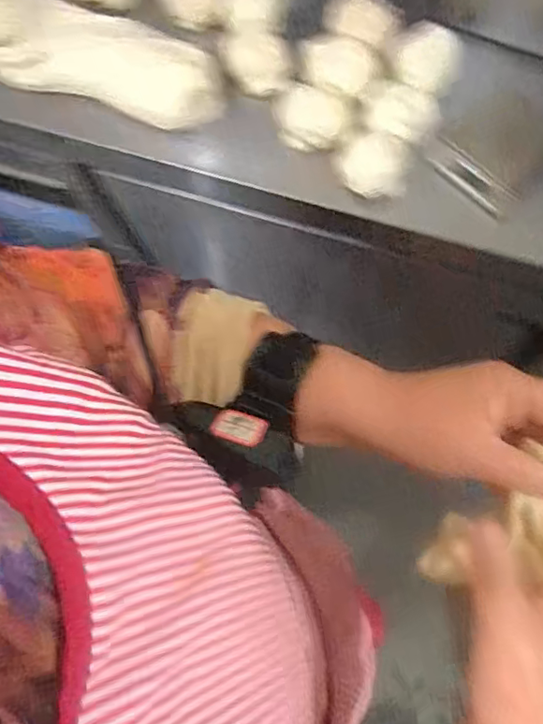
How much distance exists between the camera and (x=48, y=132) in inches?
28.65

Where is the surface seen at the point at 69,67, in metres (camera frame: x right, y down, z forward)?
(-0.211, -0.314, 0.693)

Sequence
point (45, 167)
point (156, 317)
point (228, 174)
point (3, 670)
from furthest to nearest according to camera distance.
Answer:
point (45, 167) > point (228, 174) > point (156, 317) > point (3, 670)

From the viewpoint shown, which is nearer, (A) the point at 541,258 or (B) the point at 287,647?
(B) the point at 287,647

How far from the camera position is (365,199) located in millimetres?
628

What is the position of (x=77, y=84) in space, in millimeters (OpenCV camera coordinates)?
(-206, -300, 700)

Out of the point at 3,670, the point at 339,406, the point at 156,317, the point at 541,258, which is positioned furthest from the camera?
the point at 541,258

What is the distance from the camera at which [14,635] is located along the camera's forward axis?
187 millimetres

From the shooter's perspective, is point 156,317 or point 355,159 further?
point 355,159

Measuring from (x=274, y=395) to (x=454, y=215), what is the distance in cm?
38.5

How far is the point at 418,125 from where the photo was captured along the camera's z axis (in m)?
0.628

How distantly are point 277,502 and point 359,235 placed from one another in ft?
1.133

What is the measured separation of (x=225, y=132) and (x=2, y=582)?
59.3cm

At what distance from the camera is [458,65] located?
65.9 cm

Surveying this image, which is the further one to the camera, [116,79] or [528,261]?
[116,79]

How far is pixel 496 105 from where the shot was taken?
65.3 centimetres

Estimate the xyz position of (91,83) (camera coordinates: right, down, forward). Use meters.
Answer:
(-0.190, -0.301, 0.697)

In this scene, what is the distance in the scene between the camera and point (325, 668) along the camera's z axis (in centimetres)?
36.5

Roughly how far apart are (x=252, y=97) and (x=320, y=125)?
0.094 m

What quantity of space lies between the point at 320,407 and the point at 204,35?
0.571 m

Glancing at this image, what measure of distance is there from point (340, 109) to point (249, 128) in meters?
0.112

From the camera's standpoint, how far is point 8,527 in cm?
20.4

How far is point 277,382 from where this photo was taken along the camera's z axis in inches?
13.03
